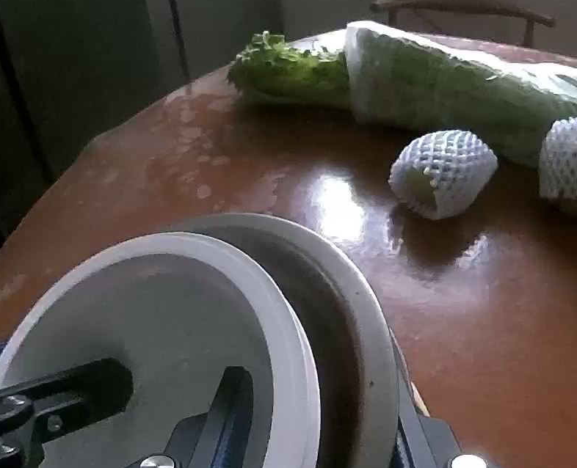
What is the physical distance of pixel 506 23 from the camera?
1046 millimetres

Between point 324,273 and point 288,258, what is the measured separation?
0.49 inches

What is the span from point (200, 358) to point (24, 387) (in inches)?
2.22

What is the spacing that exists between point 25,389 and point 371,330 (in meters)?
0.096

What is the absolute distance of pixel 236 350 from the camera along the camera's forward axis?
13.1 centimetres

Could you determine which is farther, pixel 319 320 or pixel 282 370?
pixel 319 320

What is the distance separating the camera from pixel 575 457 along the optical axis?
151mm

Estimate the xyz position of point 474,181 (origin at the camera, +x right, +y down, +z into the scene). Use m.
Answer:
(0.113, -0.033, 0.259)

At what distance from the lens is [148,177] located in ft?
1.169

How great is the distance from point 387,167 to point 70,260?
238 millimetres

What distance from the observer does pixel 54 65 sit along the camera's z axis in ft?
2.866

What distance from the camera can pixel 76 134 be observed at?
99.4 cm

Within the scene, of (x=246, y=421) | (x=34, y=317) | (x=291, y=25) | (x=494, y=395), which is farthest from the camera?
(x=291, y=25)

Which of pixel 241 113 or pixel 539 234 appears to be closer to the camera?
pixel 539 234

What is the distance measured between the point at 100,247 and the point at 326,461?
0.829 feet

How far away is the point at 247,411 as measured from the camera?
0.101 m

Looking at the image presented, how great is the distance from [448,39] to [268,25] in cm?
73.7

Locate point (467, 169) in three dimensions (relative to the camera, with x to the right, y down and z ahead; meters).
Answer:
(0.106, -0.039, 0.254)

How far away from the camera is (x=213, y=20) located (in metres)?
0.935

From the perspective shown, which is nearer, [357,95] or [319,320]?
[319,320]

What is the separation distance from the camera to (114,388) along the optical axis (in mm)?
134

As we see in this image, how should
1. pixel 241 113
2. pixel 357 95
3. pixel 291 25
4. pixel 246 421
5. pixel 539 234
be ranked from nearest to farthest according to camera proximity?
pixel 246 421
pixel 539 234
pixel 357 95
pixel 241 113
pixel 291 25

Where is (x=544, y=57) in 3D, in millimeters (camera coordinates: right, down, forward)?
(356, -257, 535)
